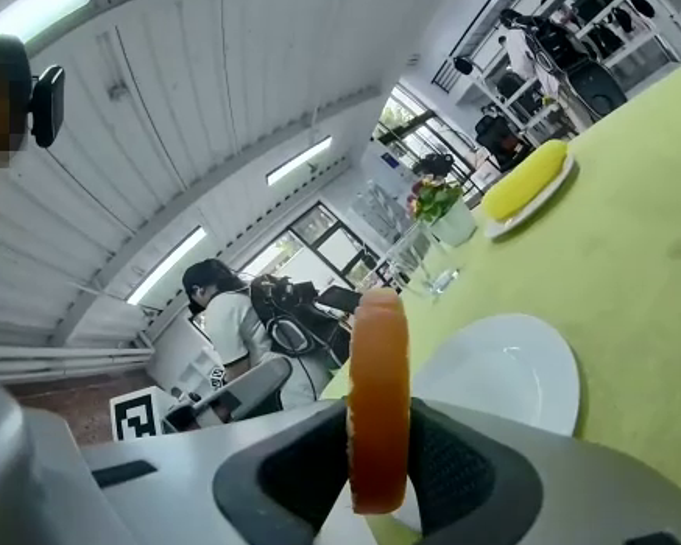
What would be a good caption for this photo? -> A robotic gripper holds an orange item beside a green table in a bright workshop.
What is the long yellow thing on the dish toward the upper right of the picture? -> Looks like a corn cob
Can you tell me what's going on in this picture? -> A gripper holds an orange piece of what looks like food near a green-topped table set with plates and a flower pot, while someone in a dark cap stands in the background.
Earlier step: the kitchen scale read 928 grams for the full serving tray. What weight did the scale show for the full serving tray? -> The scale showed 928 grams for the full serving tray.
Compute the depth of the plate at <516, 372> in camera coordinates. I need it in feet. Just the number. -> 0.4
